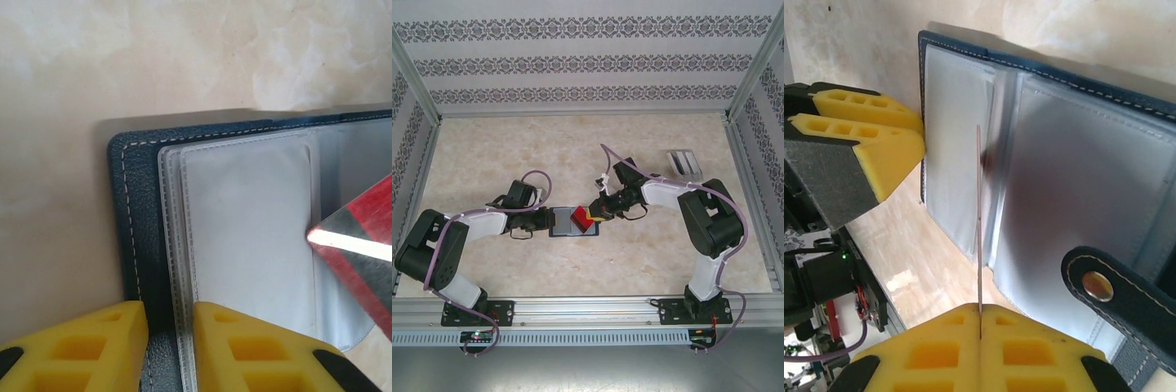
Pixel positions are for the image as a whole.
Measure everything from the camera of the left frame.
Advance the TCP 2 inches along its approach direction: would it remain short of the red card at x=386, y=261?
No
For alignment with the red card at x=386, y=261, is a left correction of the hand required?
No
